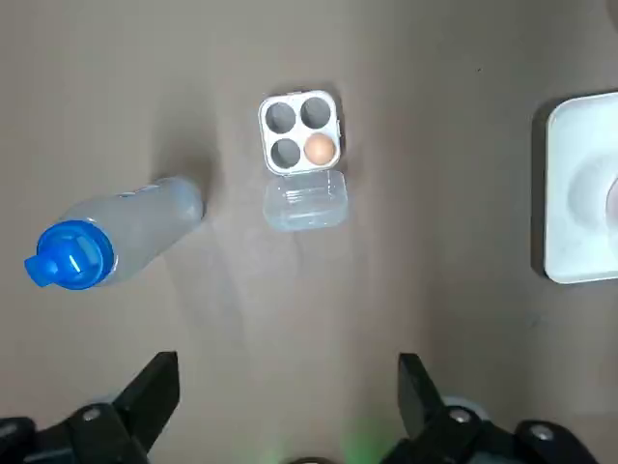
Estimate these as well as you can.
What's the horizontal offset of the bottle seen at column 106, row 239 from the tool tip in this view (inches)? 6.9 in left
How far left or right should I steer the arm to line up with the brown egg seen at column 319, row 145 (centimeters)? 1.3 cm right
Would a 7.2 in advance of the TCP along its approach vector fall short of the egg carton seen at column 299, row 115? Yes
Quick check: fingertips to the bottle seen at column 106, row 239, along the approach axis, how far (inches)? 6.9 in
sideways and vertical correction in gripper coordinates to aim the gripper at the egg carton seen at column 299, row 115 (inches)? 0.5 in left, 6.6 in up
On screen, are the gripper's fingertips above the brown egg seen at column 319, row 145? No
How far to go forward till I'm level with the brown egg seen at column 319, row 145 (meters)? 0.342 m
